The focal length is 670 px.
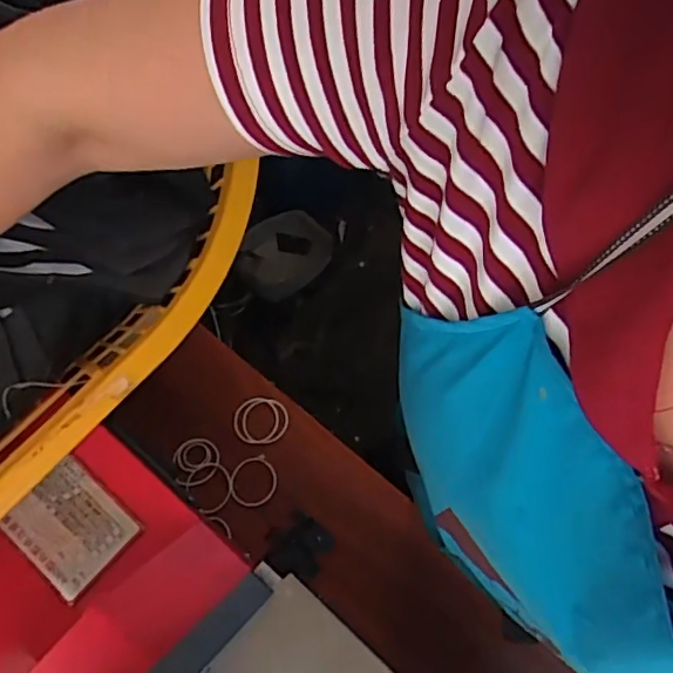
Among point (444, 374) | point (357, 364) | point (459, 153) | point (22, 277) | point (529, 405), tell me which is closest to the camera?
point (459, 153)

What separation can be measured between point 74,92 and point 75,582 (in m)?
0.32

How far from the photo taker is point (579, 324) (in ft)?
0.77

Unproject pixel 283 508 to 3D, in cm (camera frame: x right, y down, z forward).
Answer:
(-5.2, 16.9, 65.7)

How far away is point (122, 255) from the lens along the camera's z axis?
18.95 inches

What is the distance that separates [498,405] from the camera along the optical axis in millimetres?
284

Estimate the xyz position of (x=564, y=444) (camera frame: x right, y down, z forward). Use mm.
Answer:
(89, 42, 260)

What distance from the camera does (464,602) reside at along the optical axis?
2.025 ft

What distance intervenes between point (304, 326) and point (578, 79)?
1.23 metres

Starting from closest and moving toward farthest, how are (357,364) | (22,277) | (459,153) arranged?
(459,153)
(22,277)
(357,364)

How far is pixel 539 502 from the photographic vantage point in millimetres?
278

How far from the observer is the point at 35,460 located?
40.4 centimetres

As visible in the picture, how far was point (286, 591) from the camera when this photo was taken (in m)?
0.45

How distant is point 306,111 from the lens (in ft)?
0.94

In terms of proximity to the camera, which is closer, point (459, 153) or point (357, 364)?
point (459, 153)

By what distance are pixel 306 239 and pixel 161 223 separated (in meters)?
0.95

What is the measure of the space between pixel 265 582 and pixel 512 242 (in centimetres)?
30.9

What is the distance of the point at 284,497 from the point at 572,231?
0.49 meters

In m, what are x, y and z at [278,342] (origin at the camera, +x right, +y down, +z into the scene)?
(-0.122, 0.014, 1.403)

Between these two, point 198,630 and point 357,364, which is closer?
point 198,630

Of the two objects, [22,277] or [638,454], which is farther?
[22,277]

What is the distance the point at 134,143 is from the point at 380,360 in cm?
117.1

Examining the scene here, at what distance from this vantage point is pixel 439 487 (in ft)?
1.16
